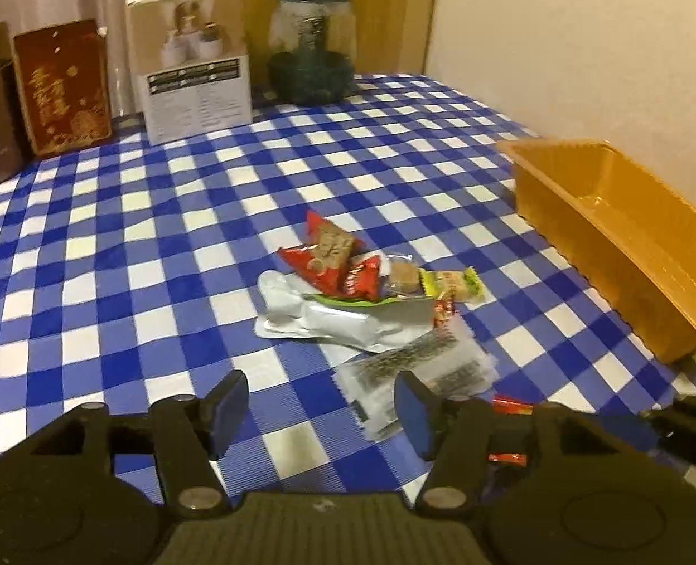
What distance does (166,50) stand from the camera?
374 mm

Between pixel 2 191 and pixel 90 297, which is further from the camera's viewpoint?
pixel 2 191

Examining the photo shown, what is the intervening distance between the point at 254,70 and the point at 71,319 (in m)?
0.48

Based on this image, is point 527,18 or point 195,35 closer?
point 195,35

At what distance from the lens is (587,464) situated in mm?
64

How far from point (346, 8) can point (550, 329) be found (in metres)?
0.47

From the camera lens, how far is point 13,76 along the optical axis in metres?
0.32

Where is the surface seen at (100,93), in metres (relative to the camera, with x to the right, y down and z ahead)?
(-0.287, -0.224, 0.390)

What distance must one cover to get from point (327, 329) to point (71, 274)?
205 millimetres

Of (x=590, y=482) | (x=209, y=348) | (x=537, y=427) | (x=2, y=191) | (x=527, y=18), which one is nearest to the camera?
(x=590, y=482)

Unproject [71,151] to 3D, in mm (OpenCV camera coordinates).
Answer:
(-338, -163, 413)

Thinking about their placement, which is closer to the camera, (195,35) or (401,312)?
(401,312)

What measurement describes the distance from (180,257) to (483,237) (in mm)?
253

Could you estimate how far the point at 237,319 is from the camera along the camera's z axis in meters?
0.26

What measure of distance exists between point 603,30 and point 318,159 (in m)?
0.43

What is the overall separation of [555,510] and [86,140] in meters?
0.55

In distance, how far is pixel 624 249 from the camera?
252mm

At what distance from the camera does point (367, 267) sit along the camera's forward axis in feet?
0.92

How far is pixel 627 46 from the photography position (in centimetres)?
38.1

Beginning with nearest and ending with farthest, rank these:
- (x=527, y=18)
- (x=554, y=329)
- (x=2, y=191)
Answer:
(x=554, y=329) < (x=2, y=191) < (x=527, y=18)

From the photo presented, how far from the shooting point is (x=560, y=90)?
19.81 inches

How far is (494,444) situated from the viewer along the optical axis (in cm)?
8.8

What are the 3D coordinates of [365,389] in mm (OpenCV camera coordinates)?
(9, 56, 212)
